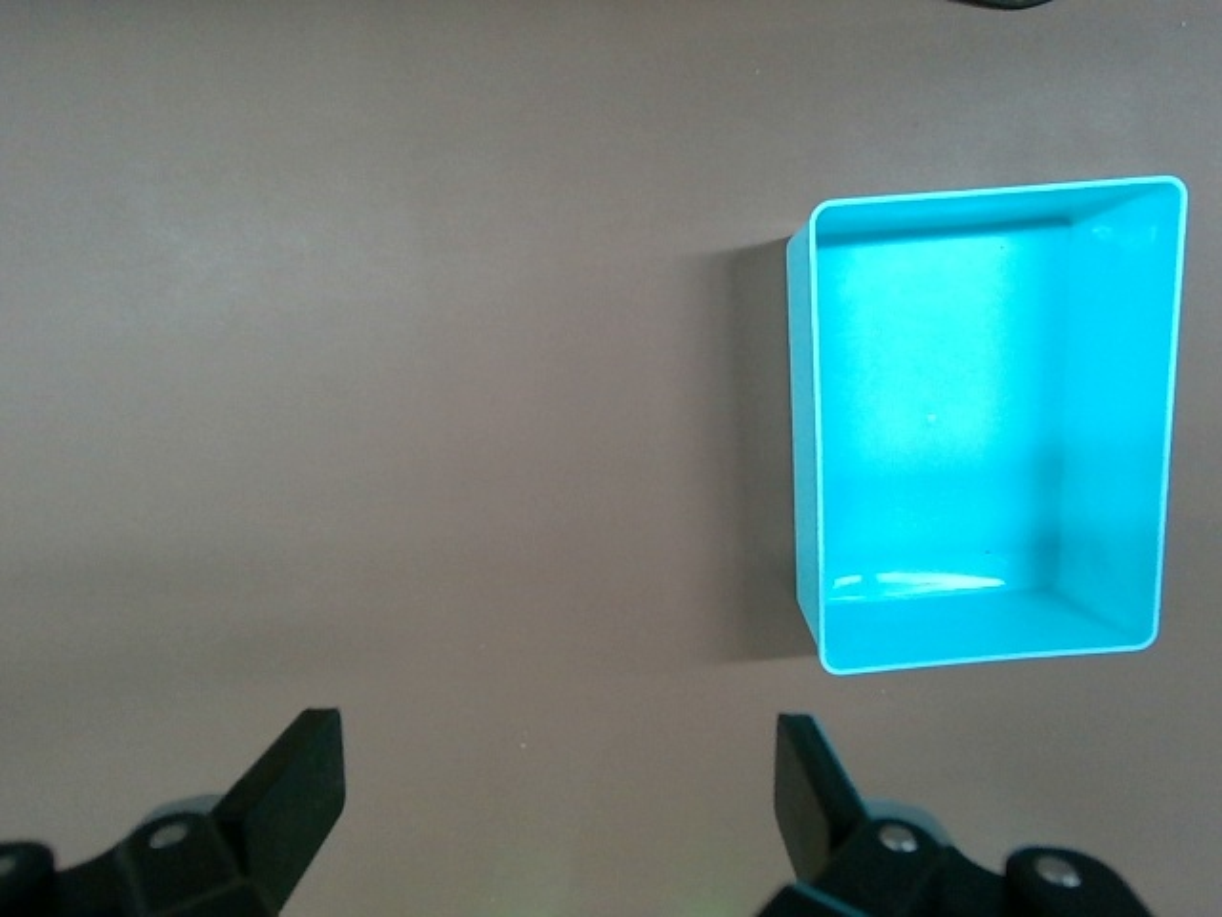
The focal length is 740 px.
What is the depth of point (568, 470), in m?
0.597
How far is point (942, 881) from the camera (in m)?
0.097
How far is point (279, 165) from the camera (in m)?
0.551
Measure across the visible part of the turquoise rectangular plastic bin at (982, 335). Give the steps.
True size ≈ 32.5 cm
Edges: (985, 190), (999, 658)
Apparent size = √((999 − 985)² + (658 − 190)²) = 468 px
